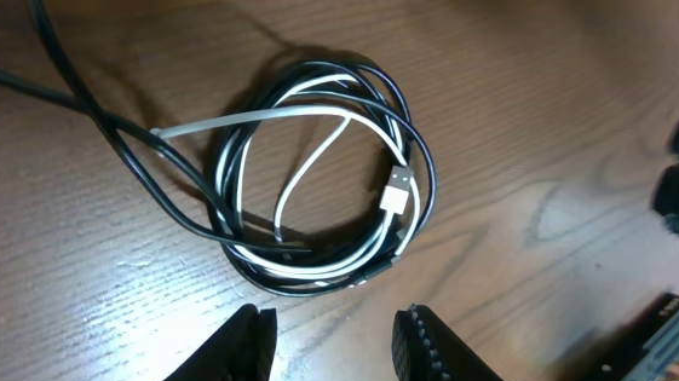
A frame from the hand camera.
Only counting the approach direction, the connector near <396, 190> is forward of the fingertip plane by 12.9 centimeters.
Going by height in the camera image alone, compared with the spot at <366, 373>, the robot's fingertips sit higher.
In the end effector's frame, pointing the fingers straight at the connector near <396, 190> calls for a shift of 3.5 centimeters right and 2.6 centimeters down.
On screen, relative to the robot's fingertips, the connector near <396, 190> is higher.
